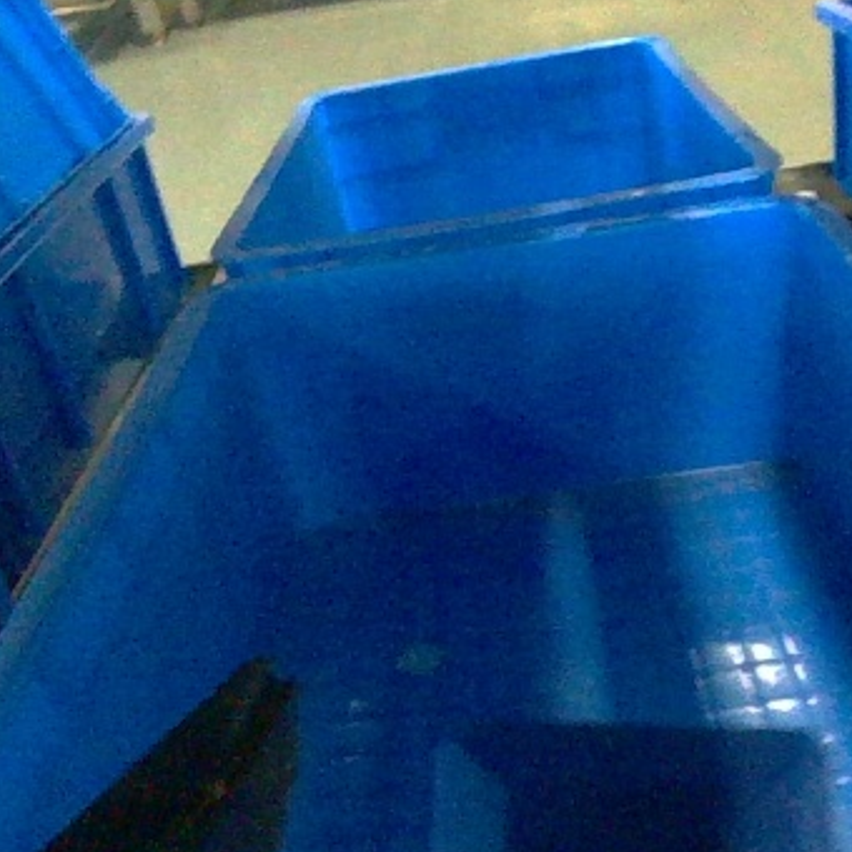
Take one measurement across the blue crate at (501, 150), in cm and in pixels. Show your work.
Actual span: about 32.1 cm
Edge pixels: (247, 197), (727, 109)
Span in the image = sqrt((727 - 247)^2 + (197 - 109)^2) = 488 px
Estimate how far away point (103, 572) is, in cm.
34.8
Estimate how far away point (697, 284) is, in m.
0.54
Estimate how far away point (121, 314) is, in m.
0.81
